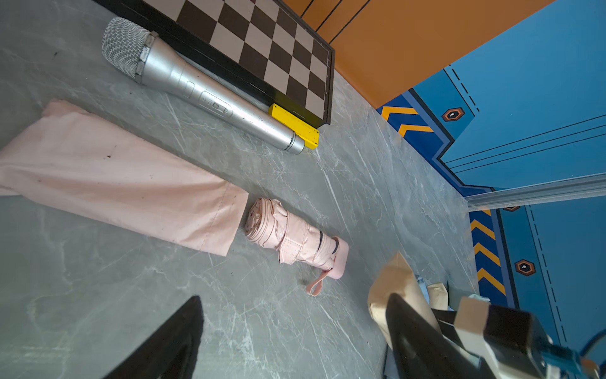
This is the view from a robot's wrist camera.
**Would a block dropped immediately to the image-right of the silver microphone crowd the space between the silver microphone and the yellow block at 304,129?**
yes

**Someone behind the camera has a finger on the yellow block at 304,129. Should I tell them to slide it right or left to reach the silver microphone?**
left

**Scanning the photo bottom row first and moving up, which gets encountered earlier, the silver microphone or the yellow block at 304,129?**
the yellow block

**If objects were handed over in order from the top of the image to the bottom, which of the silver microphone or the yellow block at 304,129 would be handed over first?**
the silver microphone

